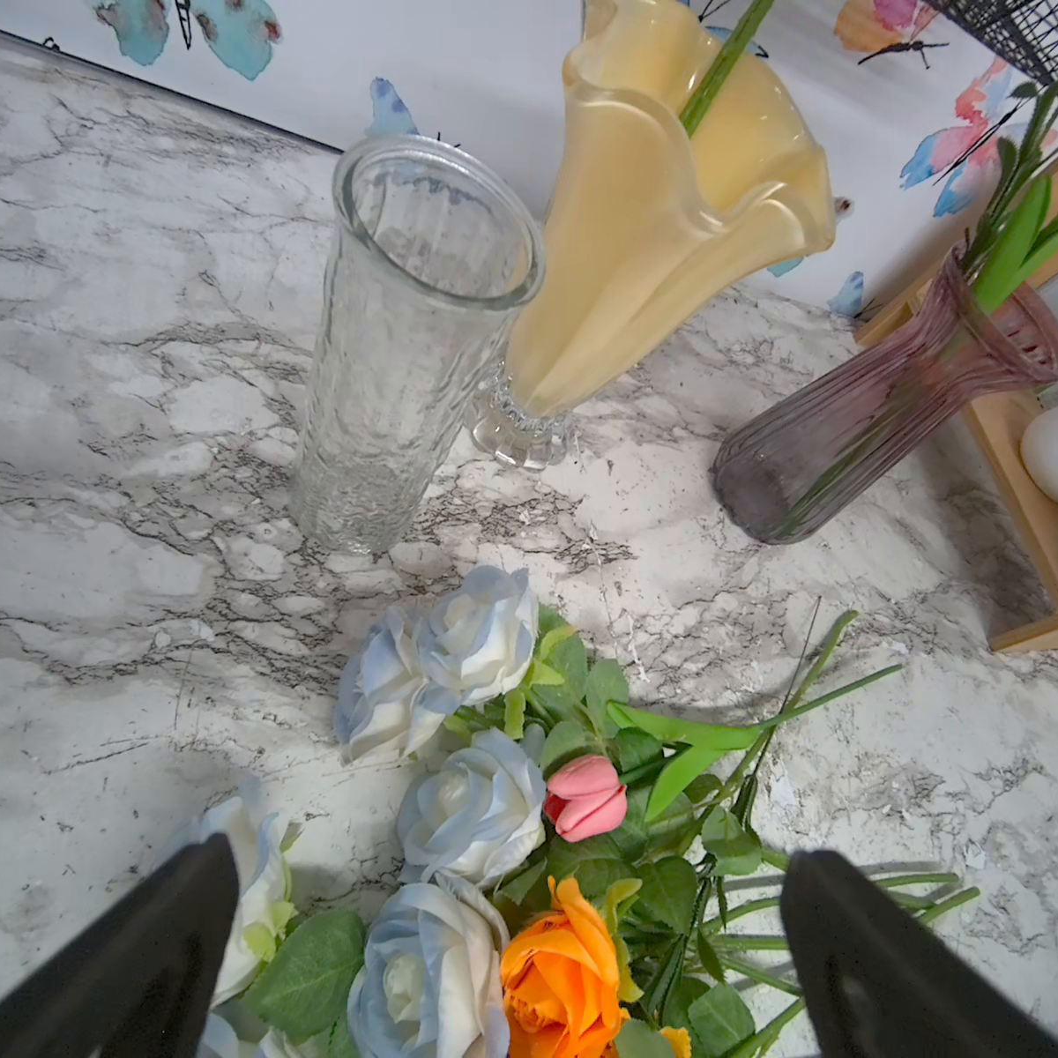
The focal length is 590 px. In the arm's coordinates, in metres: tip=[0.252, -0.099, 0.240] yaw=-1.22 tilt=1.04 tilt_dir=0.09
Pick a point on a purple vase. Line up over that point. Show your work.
Purple vase: at (873, 414)
Where the gripper would land: (314, 893)
Gap right in the picture ≈ 0.289 m
Gap up in the picture ≈ 0.250 m
Picture right, in the arm's axes = (cos(yaw), sin(yaw)) = (cos(-1.22), sin(-1.22)) = (0.344, -0.939)
Picture up, in the arm's axes = (-sin(yaw), cos(yaw)) = (0.939, 0.344)
Move = gap right × picture right + gap up × picture up = 0.289 × (0.344, -0.939) + 0.250 × (0.939, 0.344) = (0.334, -0.185) m
Goal = tip + move = (0.252, -0.099) + (0.334, -0.185) = (0.586, -0.284) m
Length of the move = √(0.334² + (-0.185)²) = 0.382 m
Lined up before the move (within 0.02 m)? 0.382 ≥ 0.02, so no
